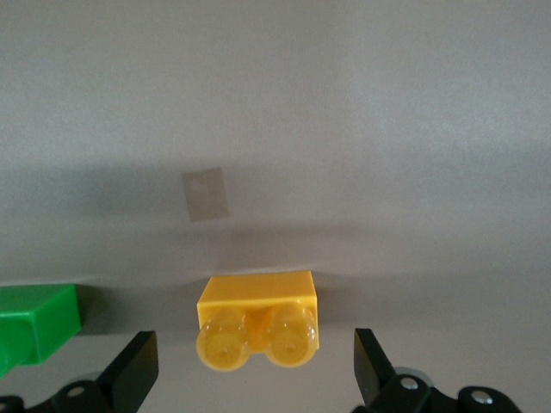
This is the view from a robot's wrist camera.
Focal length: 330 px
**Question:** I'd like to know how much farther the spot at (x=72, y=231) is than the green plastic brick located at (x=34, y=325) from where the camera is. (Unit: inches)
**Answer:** 1.2 inches

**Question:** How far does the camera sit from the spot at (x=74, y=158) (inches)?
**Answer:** 7.7 inches

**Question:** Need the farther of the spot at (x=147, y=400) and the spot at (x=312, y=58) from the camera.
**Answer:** The spot at (x=147, y=400)

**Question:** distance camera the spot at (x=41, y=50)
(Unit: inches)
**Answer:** 7.3 inches

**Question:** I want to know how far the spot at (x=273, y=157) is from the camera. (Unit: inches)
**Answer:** 7.8 inches

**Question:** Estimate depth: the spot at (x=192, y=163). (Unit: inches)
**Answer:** 7.8 inches

